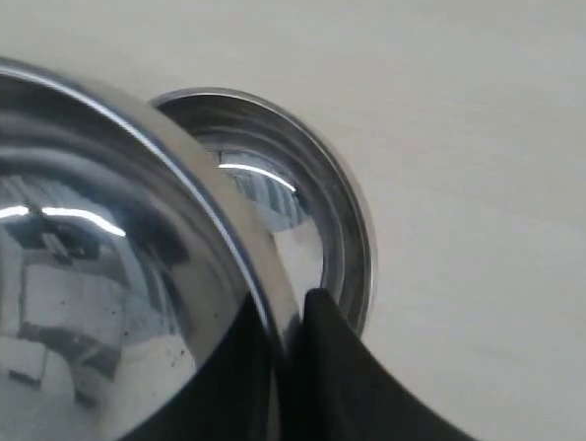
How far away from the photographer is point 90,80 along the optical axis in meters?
0.28

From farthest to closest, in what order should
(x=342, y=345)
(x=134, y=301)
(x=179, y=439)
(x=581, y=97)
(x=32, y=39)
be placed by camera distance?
(x=32, y=39) → (x=581, y=97) → (x=134, y=301) → (x=342, y=345) → (x=179, y=439)

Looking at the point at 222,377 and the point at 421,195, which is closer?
the point at 222,377

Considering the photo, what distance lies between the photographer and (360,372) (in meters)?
0.08

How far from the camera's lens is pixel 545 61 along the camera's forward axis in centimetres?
20.5

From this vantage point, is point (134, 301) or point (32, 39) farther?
point (32, 39)

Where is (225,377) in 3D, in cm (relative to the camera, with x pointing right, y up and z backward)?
(-1.1, -2.5, -8.0)

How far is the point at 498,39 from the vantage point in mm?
211

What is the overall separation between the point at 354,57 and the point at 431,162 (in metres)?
0.06

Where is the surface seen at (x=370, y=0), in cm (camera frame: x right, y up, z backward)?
(3.7, 10.5, -22.9)

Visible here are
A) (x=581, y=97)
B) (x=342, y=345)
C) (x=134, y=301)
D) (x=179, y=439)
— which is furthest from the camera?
(x=581, y=97)

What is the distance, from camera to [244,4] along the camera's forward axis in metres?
0.25

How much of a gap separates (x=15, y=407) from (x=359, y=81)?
7.39 inches

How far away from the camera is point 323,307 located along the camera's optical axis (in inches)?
4.18

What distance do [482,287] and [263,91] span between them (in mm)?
142

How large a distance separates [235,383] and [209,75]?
0.21 meters

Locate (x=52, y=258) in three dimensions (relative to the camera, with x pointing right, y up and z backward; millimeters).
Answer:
(-70, -11, -143)

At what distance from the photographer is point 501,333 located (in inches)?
8.56

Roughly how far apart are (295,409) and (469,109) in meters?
0.17

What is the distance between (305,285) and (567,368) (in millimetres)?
118

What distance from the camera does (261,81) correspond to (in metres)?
0.25

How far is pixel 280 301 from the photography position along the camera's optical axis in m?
0.11

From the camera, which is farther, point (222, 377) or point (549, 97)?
point (549, 97)
